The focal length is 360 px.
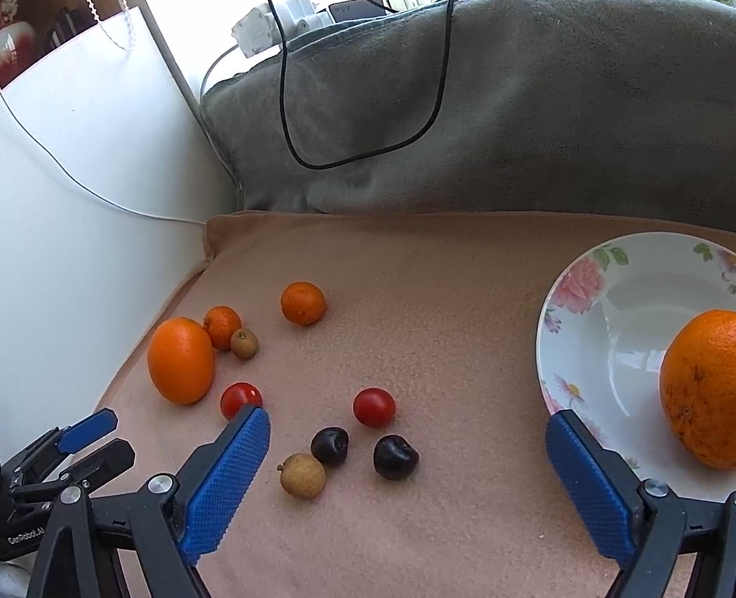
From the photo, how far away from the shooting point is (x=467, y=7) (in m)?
0.175

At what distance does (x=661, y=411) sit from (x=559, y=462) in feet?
0.355

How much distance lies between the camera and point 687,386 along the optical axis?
9.8 cm

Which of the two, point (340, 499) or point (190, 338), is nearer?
point (340, 499)

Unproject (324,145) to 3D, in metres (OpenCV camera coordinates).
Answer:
(-0.043, -0.145, 0.318)

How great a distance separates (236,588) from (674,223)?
39.7 centimetres

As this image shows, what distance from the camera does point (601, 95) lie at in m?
0.158

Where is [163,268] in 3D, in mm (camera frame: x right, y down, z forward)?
(-266, -41, 410)

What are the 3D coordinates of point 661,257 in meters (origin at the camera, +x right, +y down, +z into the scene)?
(0.189, -0.030, 0.174)

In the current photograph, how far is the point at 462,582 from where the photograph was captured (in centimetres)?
12.4

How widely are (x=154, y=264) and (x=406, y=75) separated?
36.4 cm

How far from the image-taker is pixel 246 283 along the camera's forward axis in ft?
1.254

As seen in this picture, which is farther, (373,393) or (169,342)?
(169,342)

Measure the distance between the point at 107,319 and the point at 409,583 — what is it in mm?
417

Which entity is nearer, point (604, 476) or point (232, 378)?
point (604, 476)

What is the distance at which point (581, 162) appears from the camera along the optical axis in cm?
20.1

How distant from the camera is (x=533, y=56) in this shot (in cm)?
16.7

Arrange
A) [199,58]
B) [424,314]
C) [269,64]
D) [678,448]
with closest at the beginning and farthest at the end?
1. [678,448]
2. [424,314]
3. [269,64]
4. [199,58]

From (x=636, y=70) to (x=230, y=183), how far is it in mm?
486

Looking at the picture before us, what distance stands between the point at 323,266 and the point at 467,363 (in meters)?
0.181

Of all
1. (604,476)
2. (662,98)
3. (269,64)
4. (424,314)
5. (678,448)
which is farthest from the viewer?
(269,64)

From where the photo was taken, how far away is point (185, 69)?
356 mm

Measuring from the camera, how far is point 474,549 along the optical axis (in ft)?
0.444
